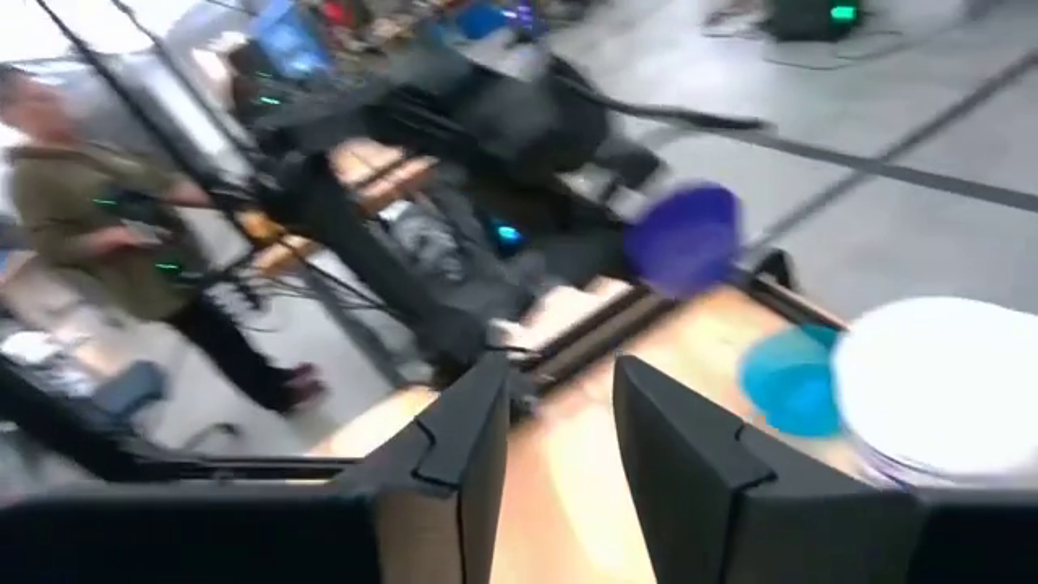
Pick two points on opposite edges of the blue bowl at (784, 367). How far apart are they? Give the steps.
Real size ≈ 10.9 cm
Opposite edges: (788, 332), (791, 434)
Size in pixels = √((791 − 788)² + (434 − 332)²) = 102 px
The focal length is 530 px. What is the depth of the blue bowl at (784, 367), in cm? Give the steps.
Depth = focal length × real size ÷ size in pixels = 530 × 10.9 ÷ 102 = 56.6 cm
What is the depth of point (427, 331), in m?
0.617
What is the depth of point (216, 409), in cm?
274.1
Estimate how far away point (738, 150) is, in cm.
254.9
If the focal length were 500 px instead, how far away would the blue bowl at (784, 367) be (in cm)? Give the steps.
Depth = focal length × real size ÷ size in pixels = 500 × 10.9 ÷ 102 = 53.4 cm
